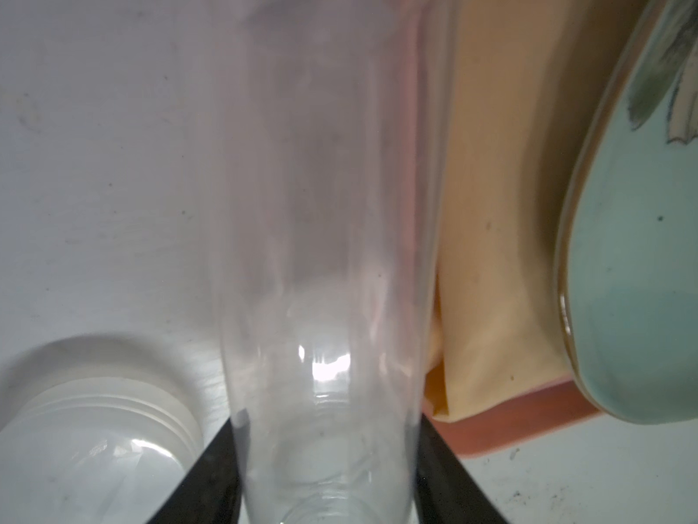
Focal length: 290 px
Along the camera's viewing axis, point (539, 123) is 97 mm out.
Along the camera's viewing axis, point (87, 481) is 103 mm out.
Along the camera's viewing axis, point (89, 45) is 70 mm out.
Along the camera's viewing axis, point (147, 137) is 79 mm out.
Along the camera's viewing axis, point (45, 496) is 100 mm out.
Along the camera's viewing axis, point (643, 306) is 140 mm out.
